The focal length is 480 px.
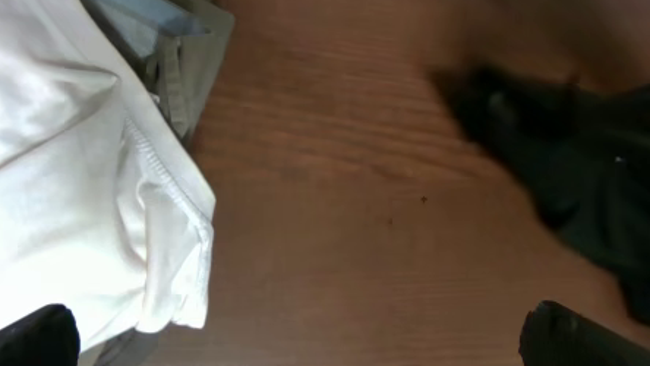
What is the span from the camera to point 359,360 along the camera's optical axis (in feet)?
1.266

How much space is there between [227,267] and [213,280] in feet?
0.046

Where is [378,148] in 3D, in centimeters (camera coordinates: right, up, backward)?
(4.5, 3.0, -41.3)

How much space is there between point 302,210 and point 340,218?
0.034 meters

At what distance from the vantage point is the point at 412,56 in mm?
436

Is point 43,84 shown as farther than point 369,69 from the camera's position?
No

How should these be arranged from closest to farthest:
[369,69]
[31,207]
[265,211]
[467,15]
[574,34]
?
[31,207] < [265,211] < [369,69] < [467,15] < [574,34]

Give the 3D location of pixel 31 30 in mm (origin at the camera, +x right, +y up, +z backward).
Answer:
(-149, 78, -230)

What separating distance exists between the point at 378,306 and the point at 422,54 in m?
0.229

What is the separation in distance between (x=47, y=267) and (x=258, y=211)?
170mm

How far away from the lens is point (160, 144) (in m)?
0.251

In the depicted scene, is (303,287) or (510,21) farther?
(510,21)

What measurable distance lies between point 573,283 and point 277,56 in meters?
0.354

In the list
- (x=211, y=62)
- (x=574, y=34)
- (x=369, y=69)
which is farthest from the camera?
(x=574, y=34)

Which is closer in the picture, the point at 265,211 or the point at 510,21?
the point at 265,211

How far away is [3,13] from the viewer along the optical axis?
22.4 centimetres

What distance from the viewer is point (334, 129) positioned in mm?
400

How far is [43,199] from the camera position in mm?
221

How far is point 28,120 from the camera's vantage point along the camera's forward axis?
0.234m

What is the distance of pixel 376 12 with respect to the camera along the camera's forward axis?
42.7cm

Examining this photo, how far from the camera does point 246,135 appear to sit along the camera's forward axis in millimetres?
372

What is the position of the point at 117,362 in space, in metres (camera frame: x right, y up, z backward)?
(-0.126, -0.109, -0.288)

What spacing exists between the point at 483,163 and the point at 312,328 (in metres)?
0.219
